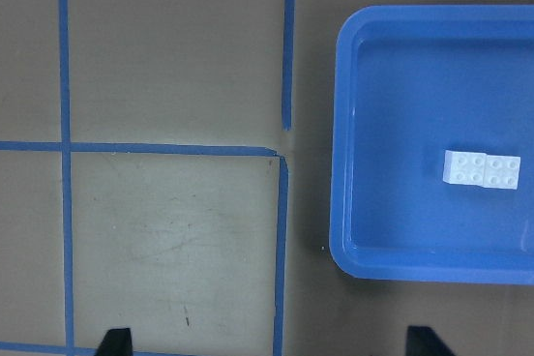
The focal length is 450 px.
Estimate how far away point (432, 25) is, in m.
0.431
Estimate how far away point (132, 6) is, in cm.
47.7
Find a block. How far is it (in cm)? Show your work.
Pixel: (464, 166)
Edges: (462, 184), (465, 152)
Size in the image = sqrt((465 - 462)^2 + (184 - 152)^2) = 32 px
True size: about 3.2 cm
Distance from the camera = focal length * true size / size in the image = 450 * 3.2 / 32 = 45.0 cm
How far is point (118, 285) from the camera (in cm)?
51.4
